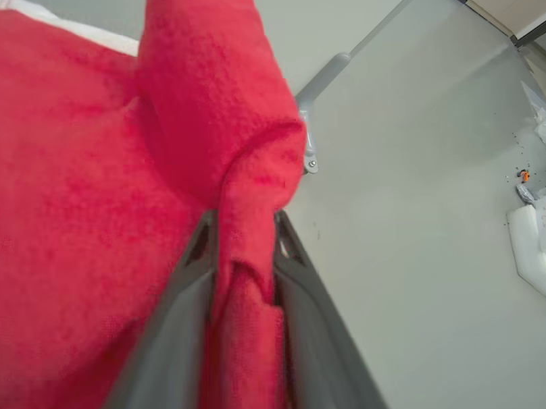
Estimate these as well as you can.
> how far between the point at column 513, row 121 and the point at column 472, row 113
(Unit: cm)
I get 54.3 centimetres.
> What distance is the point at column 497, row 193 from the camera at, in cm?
164.2 centimetres, roughly.
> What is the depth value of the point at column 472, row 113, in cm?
The depth is 191.6 centimetres.
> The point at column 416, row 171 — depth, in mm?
Roughly 1323 millimetres.
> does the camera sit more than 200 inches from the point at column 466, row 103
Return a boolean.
false
